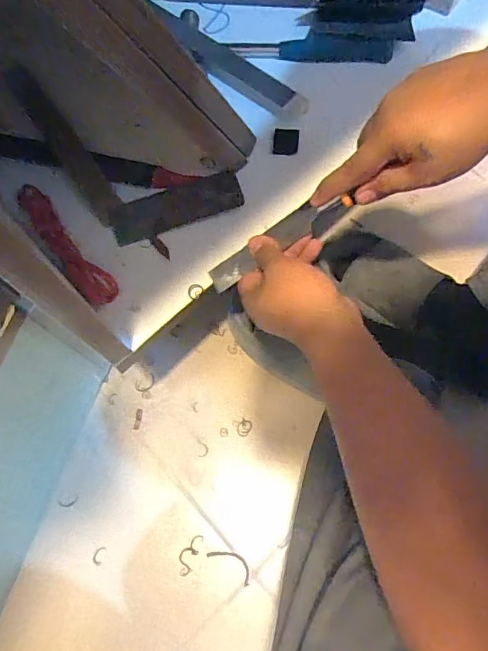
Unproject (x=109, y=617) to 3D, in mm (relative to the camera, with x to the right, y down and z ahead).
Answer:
(-148, 319, 494)

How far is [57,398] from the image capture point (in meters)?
0.574

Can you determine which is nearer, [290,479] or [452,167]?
[452,167]

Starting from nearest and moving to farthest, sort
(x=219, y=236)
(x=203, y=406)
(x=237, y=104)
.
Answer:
(x=219, y=236) < (x=237, y=104) < (x=203, y=406)

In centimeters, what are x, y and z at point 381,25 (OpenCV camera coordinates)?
(16.5, -36.0, 54.1)

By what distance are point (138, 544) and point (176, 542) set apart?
44mm

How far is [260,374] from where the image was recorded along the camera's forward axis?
0.574 metres

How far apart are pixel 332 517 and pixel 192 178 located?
0.348m

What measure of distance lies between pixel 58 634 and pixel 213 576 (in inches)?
7.00

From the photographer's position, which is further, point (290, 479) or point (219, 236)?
point (290, 479)

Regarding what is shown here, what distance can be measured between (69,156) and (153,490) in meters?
0.392

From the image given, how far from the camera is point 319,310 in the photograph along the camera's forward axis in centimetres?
35.4

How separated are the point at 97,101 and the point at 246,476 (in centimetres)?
44.9

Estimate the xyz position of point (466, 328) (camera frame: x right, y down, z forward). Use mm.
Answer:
(243, 3, 492)

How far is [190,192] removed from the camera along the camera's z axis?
46.5 centimetres

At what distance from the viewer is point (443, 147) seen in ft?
1.060

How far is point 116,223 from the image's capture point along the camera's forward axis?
1.541 feet

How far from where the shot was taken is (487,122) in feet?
1.007

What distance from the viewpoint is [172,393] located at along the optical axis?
57.4cm

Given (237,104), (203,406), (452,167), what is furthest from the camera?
(203,406)

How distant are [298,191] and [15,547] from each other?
0.508 meters

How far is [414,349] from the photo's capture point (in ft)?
1.682
